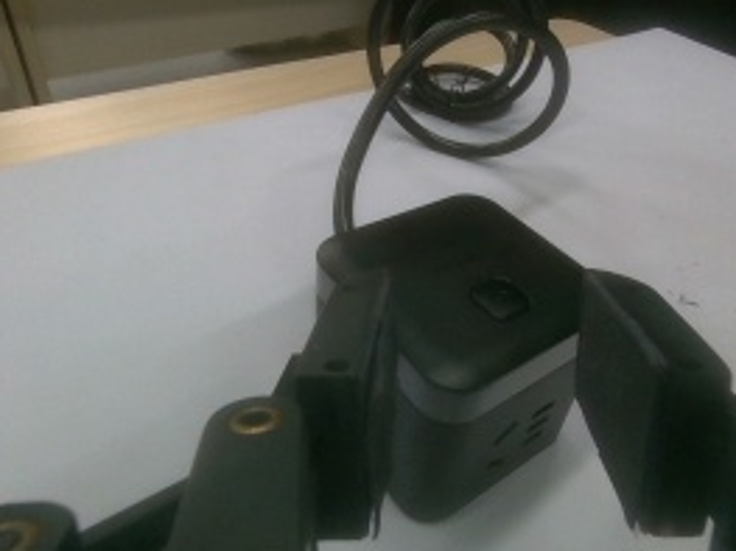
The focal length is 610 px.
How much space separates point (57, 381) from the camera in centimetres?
19.3

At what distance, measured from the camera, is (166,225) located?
0.835ft

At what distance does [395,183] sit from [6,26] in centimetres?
125.6

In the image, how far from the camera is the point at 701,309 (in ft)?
0.765

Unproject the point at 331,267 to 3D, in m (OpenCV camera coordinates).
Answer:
(-0.008, -0.002, 0.151)

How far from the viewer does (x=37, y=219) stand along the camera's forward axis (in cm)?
25.3

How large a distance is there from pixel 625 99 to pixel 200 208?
28.5cm

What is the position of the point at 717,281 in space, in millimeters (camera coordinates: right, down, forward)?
(151, 2, 249)

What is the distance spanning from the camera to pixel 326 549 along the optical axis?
15.5 centimetres

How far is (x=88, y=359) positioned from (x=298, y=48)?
1561 mm

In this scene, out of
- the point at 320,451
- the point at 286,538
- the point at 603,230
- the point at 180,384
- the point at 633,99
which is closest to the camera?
the point at 286,538

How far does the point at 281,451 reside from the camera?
67mm

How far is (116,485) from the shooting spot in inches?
6.60

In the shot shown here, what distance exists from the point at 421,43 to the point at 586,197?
4.80 inches

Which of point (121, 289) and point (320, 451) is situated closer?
point (320, 451)

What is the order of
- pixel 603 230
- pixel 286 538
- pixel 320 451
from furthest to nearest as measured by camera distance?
pixel 603 230
pixel 320 451
pixel 286 538

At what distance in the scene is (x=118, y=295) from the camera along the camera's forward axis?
22.3cm

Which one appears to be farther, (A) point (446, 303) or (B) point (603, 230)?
(B) point (603, 230)

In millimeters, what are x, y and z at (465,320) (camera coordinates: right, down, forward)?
(23, 10, 138)

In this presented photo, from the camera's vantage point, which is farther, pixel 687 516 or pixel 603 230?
pixel 603 230

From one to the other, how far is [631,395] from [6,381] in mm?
184

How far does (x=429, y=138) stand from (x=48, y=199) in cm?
17.5

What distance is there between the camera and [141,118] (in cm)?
36.5
